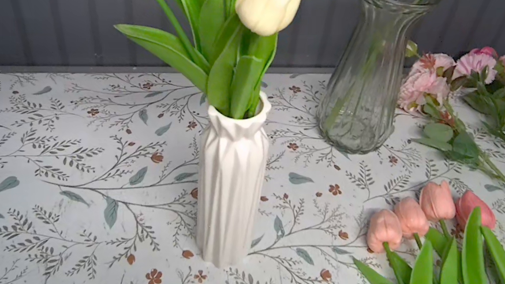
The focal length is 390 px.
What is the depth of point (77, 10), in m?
0.60
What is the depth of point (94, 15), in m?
0.61
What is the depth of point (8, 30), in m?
0.61
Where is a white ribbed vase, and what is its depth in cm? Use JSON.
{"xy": [235, 140], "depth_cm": 30.5}
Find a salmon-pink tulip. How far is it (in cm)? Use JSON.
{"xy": [385, 229], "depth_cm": 40.9}
